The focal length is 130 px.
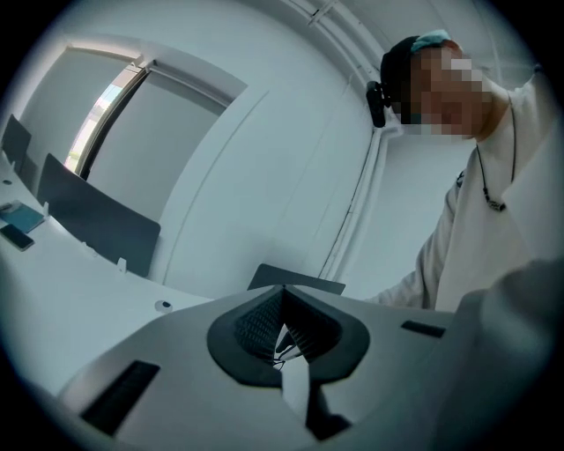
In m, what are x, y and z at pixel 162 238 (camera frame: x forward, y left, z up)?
(0.440, 0.495, -0.064)

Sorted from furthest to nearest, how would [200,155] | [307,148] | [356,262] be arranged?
1. [356,262]
2. [307,148]
3. [200,155]

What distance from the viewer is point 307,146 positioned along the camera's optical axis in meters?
0.759

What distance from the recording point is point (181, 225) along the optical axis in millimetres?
480

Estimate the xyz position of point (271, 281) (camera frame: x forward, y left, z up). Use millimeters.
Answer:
(635, 53, -295)

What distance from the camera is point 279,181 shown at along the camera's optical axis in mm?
709

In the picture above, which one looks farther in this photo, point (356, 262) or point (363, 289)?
point (356, 262)

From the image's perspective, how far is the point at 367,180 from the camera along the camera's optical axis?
41.14 inches

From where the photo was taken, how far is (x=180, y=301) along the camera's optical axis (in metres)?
0.398

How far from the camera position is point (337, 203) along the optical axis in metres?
0.981

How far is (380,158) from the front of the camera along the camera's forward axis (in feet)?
3.782

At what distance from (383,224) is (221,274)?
4.161 ft

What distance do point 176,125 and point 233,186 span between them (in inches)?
20.72

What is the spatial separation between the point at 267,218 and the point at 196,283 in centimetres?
50.0

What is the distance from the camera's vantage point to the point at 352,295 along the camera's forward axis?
938 millimetres

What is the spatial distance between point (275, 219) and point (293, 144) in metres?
0.455

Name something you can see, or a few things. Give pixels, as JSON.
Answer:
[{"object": "desk", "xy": [71, 283]}]

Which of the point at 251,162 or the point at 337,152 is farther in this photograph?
the point at 337,152
